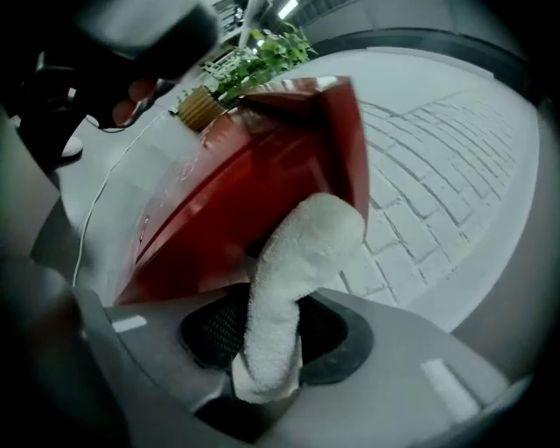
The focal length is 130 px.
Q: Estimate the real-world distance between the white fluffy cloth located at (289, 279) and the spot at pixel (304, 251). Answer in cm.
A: 1.9
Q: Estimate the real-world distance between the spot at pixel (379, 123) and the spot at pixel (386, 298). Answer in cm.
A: 48.7
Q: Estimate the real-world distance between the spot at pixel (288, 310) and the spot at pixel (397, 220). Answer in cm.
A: 26.4
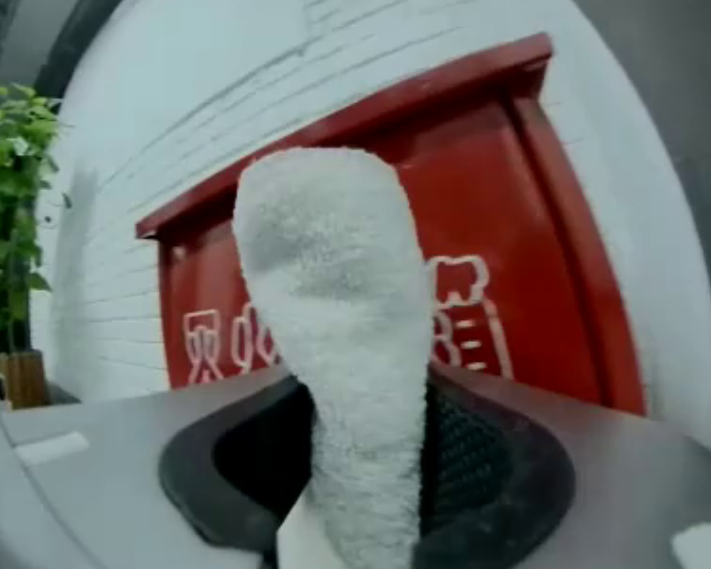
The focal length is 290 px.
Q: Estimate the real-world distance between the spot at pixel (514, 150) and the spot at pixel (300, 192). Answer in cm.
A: 11.1
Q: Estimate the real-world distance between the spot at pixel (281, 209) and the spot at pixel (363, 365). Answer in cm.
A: 5.0
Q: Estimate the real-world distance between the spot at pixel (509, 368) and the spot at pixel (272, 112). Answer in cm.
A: 57.8
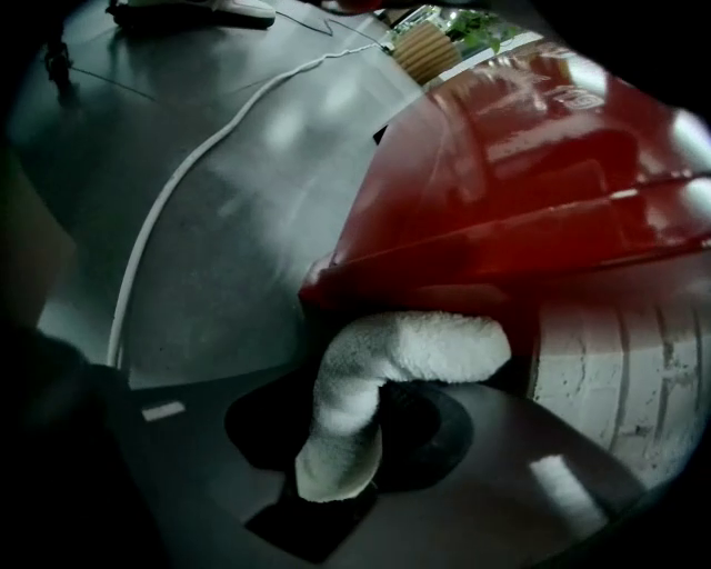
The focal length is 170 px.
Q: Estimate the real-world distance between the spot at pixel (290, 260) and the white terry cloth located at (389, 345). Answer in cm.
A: 9.6
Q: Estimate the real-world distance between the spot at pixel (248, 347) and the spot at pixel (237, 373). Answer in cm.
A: 2.0
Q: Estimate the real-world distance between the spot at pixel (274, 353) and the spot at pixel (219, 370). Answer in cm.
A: 4.0
